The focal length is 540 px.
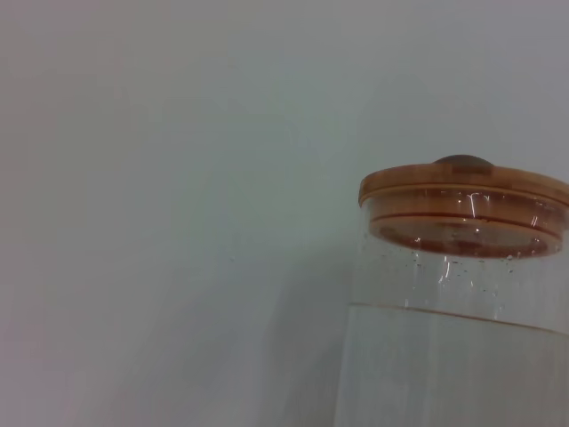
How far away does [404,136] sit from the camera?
508 millimetres

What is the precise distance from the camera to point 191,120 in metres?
0.49

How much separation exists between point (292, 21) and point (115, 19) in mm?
165

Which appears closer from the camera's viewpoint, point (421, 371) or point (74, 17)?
point (421, 371)

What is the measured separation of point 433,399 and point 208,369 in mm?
194

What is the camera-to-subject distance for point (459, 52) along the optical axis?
53.3 centimetres

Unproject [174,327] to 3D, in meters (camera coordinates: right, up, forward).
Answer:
(-0.086, -0.093, 0.450)

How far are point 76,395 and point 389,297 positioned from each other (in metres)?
0.26

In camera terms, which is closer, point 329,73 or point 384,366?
point 384,366

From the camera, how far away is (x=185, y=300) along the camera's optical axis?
1.493 feet

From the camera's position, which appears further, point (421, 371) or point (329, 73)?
point (329, 73)

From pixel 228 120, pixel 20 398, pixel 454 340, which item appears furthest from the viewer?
pixel 228 120

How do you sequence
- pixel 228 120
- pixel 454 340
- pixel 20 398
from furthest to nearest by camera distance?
pixel 228 120
pixel 20 398
pixel 454 340

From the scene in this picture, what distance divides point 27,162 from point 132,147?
0.289 feet

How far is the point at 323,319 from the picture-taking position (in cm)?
46.3

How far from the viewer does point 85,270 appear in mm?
452

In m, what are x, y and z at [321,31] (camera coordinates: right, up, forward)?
(0.041, 0.178, 0.525)

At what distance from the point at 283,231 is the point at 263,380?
0.413 ft

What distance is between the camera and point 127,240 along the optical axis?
46.1 cm

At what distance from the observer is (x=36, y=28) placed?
1.623ft

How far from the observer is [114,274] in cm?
45.4

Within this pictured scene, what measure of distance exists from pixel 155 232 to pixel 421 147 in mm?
256

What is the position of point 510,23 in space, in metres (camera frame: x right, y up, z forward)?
(0.231, 0.192, 0.545)
